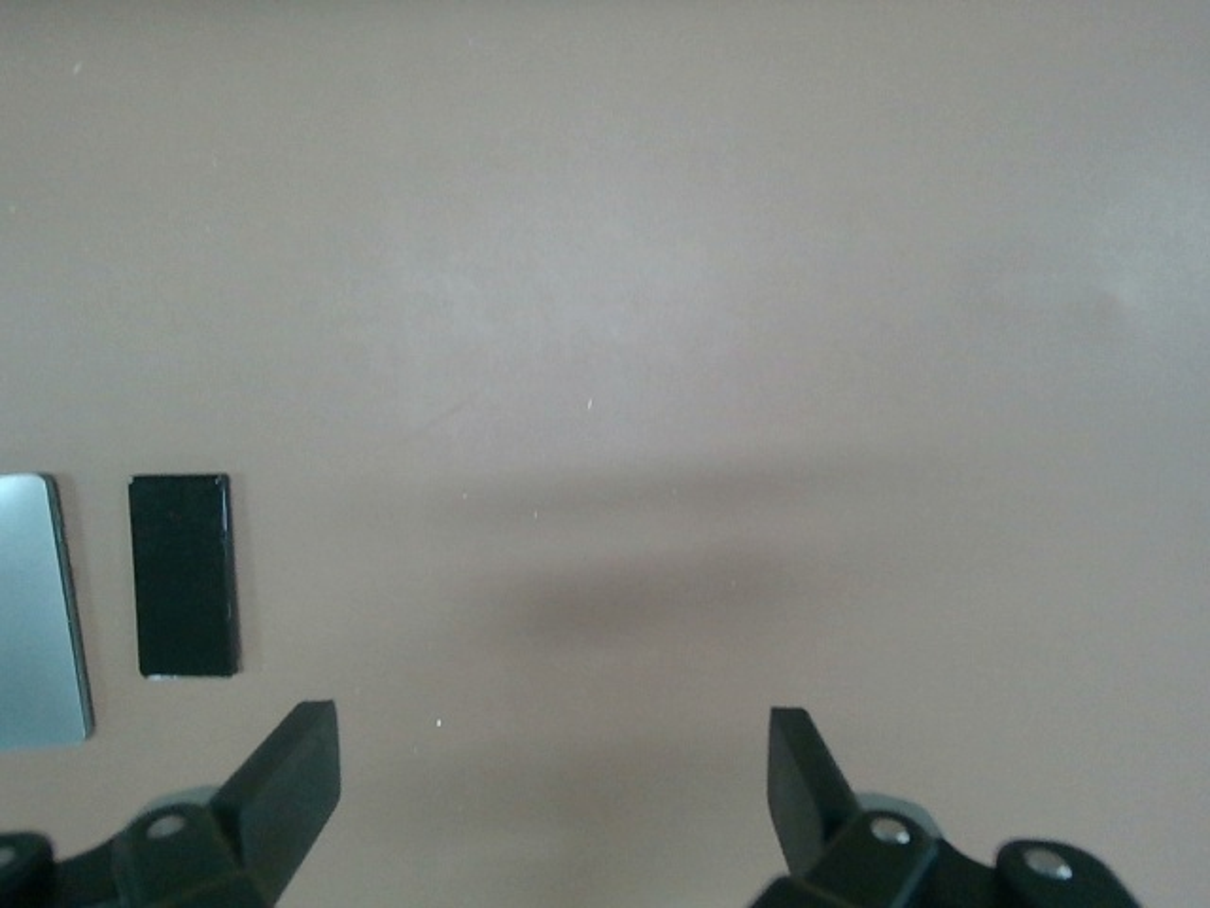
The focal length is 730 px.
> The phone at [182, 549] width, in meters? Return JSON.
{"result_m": 0.074}
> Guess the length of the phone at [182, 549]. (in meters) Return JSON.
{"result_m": 0.154}
